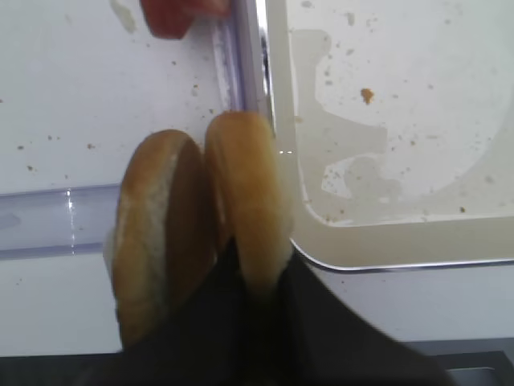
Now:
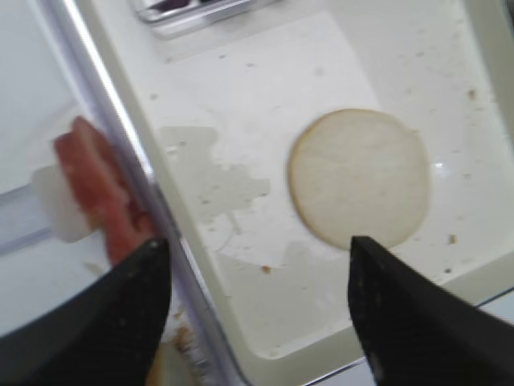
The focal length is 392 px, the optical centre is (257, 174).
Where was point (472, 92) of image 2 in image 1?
out of view
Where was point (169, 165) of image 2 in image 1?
out of view
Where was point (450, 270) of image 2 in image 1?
out of view
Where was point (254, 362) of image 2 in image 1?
[312, 220]
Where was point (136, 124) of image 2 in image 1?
out of view
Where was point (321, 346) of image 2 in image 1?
[415, 233]
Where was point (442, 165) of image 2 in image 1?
out of view
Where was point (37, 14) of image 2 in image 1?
out of view
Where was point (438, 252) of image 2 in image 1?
out of view
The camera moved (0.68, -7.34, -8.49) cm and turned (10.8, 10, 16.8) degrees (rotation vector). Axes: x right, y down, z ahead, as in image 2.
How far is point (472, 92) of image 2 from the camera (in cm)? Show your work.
Same point in image 1: out of view, so can't triangulate
Depth ≈ 27.8 cm
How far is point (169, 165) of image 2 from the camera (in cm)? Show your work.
Same point in image 1: out of view, so can't triangulate
Depth ≈ 24.8 cm
